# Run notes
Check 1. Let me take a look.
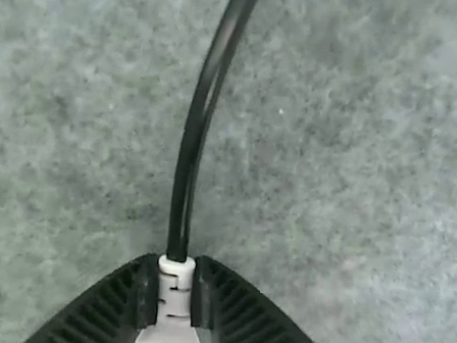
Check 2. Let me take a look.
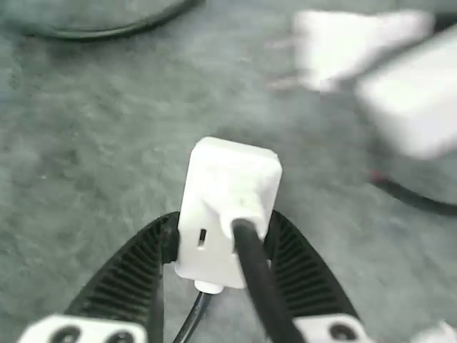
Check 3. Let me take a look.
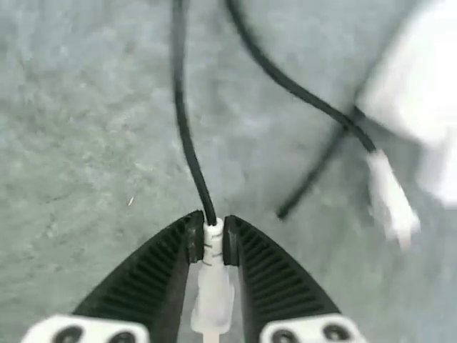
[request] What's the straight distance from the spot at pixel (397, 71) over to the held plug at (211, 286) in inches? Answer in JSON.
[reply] {"value_in": 4.2}
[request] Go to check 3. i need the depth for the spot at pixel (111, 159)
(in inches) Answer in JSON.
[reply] {"value_in": 5.3}
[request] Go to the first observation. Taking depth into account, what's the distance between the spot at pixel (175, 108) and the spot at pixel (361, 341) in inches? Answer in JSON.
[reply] {"value_in": 3.6}
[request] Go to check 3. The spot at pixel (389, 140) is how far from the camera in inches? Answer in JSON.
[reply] {"value_in": 6.0}
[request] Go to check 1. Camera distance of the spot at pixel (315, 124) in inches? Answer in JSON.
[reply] {"value_in": 4.8}
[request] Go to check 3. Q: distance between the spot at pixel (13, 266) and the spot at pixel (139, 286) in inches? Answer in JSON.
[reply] {"value_in": 3.8}
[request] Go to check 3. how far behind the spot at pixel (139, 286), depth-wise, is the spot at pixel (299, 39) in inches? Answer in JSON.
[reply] {"value_in": 1.4}
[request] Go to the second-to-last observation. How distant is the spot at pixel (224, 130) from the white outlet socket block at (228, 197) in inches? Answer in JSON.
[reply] {"value_in": 1.4}
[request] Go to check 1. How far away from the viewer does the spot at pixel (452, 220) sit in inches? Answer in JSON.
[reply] {"value_in": 5.5}
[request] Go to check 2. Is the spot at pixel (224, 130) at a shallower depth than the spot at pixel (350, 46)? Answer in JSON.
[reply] {"value": false}
